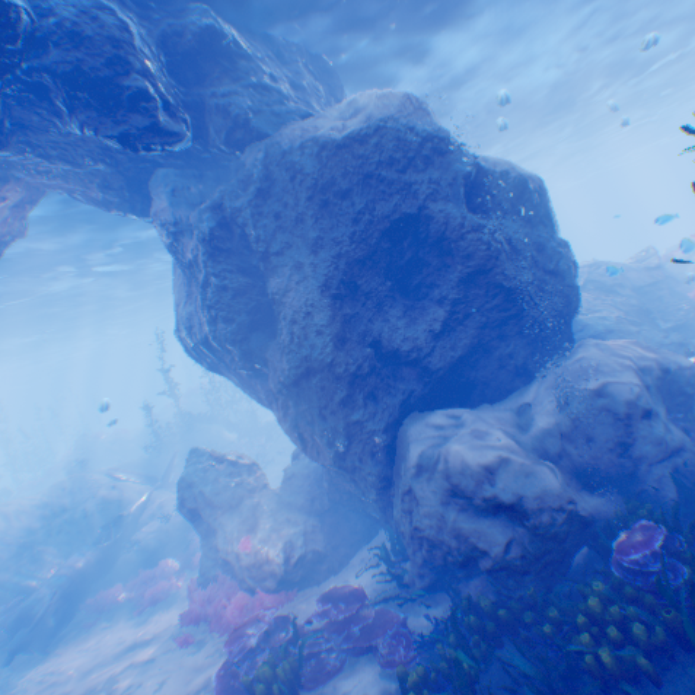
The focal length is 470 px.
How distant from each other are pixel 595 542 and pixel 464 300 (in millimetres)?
4967

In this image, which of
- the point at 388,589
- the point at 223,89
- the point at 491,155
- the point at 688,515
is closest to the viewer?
the point at 688,515

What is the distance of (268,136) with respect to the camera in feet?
32.1

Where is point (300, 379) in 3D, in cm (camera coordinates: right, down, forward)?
(-94, 62, 994)

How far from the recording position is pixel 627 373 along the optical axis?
8708mm

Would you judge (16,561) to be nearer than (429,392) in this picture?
No

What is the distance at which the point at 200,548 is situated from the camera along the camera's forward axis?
18.7m

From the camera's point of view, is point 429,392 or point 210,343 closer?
point 429,392

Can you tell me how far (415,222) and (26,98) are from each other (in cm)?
736

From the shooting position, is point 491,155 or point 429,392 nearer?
point 429,392

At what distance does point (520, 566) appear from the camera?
7301 mm

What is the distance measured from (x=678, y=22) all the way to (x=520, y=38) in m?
9.23

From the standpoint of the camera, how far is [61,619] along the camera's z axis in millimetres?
15769

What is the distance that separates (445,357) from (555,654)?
5271 mm

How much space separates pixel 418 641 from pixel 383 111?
9589 millimetres

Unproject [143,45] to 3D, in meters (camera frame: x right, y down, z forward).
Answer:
(-3.67, -5.49, 8.23)

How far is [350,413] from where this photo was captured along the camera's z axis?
9.73 m

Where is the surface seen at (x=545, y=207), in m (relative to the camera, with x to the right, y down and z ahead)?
(4.56, -3.23, 10.14)

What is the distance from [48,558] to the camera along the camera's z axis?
62.0ft

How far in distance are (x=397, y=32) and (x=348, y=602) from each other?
13.9 meters

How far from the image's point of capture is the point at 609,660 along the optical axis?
600 centimetres

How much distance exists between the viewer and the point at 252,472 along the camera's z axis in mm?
13851

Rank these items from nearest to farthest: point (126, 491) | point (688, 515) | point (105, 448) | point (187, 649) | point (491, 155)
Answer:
1. point (688, 515)
2. point (187, 649)
3. point (126, 491)
4. point (491, 155)
5. point (105, 448)
